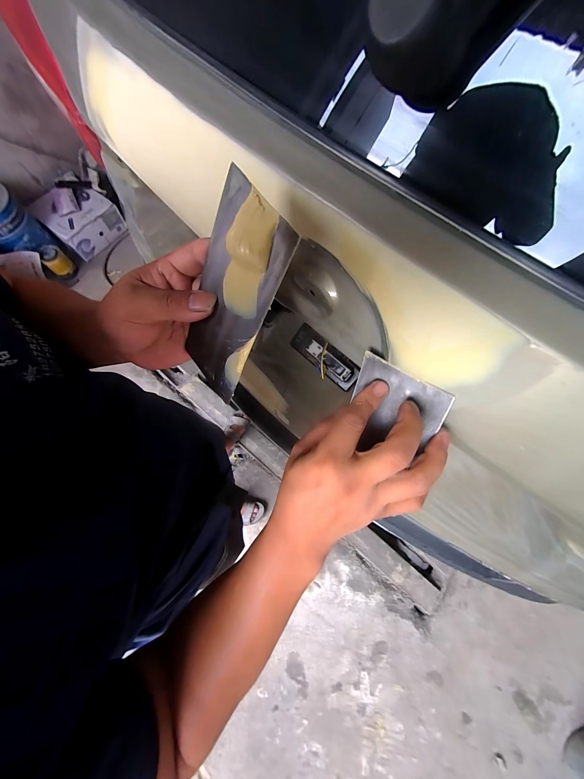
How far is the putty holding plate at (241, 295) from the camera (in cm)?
18.2
